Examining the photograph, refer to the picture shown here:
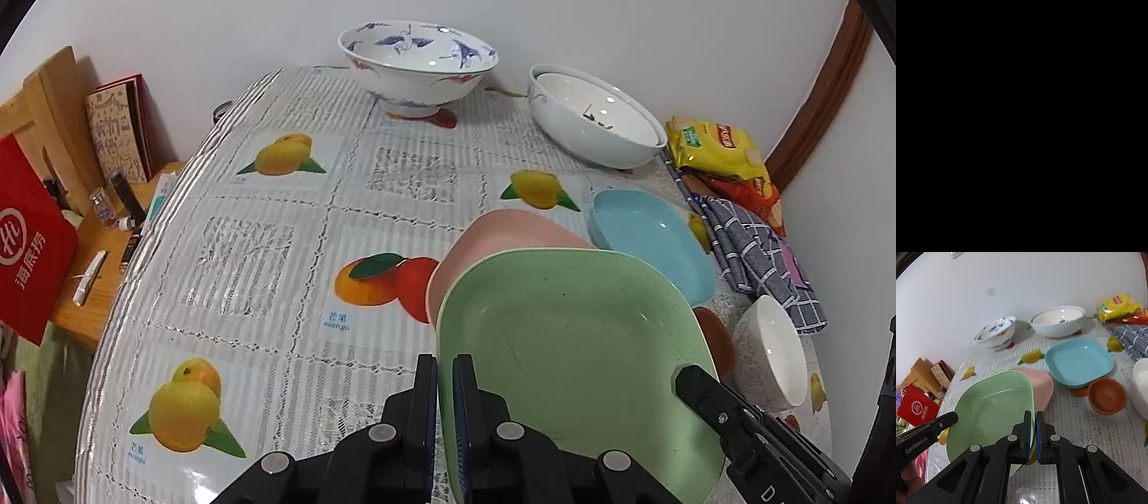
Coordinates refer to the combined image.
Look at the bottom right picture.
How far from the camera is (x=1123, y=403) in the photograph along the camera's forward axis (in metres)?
0.14

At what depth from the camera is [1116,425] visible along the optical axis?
0.462 ft

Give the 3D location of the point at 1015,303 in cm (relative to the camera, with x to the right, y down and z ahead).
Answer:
(-3.4, -31.2, 43.0)

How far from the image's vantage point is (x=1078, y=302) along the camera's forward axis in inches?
15.13

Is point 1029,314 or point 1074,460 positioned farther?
point 1029,314

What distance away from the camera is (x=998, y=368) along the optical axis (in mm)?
363

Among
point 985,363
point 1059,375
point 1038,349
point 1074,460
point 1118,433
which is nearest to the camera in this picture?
point 1074,460

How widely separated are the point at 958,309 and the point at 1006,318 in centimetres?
25.6

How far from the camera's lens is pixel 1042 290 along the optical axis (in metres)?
0.38

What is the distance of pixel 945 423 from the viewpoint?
0.447ft

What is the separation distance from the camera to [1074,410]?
19.3 centimetres

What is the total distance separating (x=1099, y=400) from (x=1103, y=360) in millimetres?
103

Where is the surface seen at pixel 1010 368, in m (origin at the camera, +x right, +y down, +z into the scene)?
(-0.034, -0.028, 0.339)

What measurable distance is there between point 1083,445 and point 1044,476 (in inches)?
3.10

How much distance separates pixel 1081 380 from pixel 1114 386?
2.86 inches

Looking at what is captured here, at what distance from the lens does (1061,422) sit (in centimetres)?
18.9

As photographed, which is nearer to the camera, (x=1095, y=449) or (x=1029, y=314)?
(x=1095, y=449)

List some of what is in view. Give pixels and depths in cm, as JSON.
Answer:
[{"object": "pink plate", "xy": [1042, 384], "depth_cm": 22.0}]
